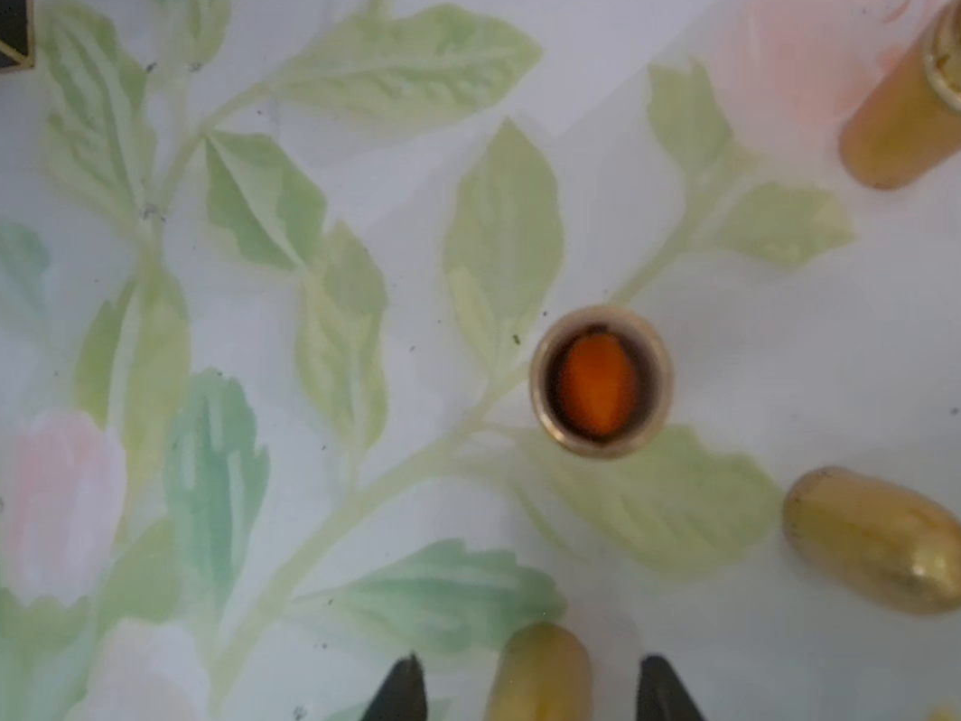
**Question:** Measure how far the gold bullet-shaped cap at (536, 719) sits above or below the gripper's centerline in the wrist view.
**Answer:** 0.2 inches down.

